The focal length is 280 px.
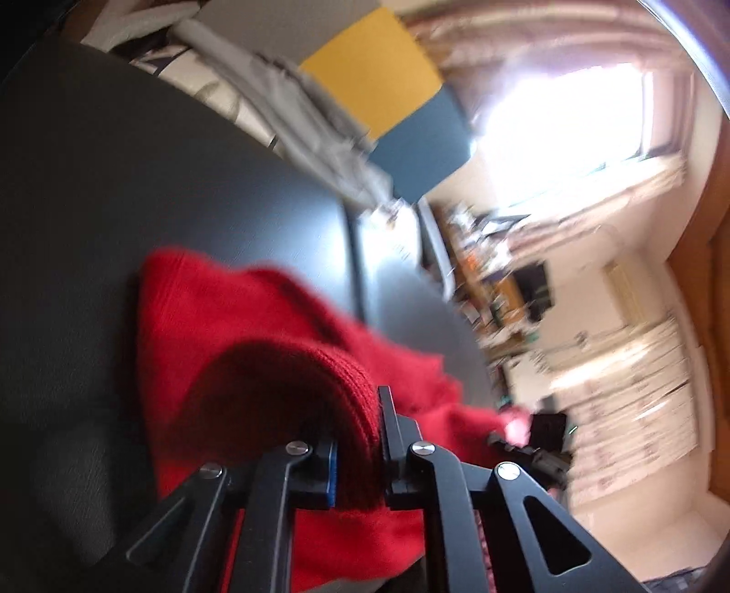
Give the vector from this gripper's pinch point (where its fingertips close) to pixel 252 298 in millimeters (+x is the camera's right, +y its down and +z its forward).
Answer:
(-74, -48, 56)

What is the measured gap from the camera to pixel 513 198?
1.566 metres

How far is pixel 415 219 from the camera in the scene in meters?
1.120

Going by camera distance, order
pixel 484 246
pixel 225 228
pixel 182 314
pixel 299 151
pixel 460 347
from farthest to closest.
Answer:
pixel 484 246 → pixel 460 347 → pixel 299 151 → pixel 225 228 → pixel 182 314

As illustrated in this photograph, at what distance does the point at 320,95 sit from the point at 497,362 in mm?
3163

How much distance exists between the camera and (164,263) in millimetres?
140

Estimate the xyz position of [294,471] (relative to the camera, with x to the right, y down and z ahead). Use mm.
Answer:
(-19, 46, 72)

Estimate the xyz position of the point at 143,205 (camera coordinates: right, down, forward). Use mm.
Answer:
(-163, -84, 153)

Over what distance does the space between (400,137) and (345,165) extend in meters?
0.302

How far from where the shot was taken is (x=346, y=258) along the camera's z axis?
0.380 metres

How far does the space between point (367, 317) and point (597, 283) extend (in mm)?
3601

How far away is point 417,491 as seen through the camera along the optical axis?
0.067m

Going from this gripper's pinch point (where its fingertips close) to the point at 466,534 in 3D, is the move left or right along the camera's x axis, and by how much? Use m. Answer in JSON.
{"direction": "right", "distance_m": 0.024}

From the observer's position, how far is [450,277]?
102.8cm

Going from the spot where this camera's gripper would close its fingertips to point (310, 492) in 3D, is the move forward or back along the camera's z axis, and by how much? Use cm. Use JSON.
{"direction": "back", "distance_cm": 6.5}

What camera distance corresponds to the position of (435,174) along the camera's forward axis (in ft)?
3.325

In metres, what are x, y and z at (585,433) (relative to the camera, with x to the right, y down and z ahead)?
(2.565, 1.326, 2.186)

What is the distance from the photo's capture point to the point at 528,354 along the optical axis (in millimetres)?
2833

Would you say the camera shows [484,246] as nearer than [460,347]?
No

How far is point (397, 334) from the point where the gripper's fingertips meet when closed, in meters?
0.296

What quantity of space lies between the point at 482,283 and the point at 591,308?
1.962m

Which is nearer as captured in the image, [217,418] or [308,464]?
[308,464]

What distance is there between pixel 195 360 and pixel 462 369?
65.1 centimetres

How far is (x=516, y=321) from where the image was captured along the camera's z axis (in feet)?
7.453

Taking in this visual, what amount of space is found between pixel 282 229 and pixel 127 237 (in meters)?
0.171

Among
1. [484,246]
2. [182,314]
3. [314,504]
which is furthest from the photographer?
[484,246]

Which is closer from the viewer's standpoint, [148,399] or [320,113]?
[148,399]
